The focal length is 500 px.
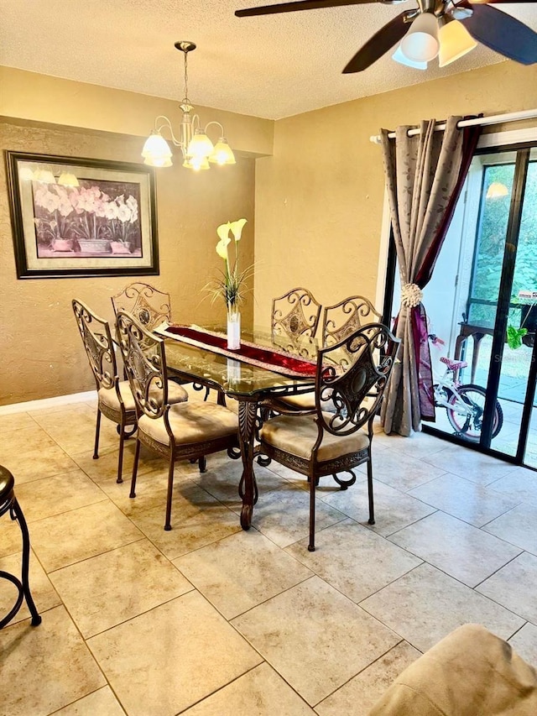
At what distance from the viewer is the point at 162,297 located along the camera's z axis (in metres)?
4.80

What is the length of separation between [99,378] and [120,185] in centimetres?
207

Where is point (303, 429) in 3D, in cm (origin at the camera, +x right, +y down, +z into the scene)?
(19, 39, 271)

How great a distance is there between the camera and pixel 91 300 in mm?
4441

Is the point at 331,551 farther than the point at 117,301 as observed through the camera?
No

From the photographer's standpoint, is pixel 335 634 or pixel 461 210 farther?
pixel 461 210

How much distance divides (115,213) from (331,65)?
218 cm

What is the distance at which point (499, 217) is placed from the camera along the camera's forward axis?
11.2 feet

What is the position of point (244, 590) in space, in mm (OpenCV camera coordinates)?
(-103, 1005, 2172)

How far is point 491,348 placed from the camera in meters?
3.52

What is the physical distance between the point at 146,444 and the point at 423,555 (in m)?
1.57

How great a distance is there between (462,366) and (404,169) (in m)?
1.51

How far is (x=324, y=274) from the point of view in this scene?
15.1ft

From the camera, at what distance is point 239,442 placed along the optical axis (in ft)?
8.83

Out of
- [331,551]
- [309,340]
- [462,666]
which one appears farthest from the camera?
[309,340]

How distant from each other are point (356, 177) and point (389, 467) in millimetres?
2384

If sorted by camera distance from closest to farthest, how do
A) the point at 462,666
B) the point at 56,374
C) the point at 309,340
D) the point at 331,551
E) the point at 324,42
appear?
1. the point at 462,666
2. the point at 331,551
3. the point at 324,42
4. the point at 309,340
5. the point at 56,374

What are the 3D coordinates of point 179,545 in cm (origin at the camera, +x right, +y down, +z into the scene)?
(-44, 92, 248)

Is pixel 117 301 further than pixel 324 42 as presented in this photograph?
Yes

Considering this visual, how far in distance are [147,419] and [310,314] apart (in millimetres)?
2061

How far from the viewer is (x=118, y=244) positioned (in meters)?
4.49

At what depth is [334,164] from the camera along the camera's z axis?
14.3ft

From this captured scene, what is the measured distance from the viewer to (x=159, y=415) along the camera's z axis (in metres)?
2.63
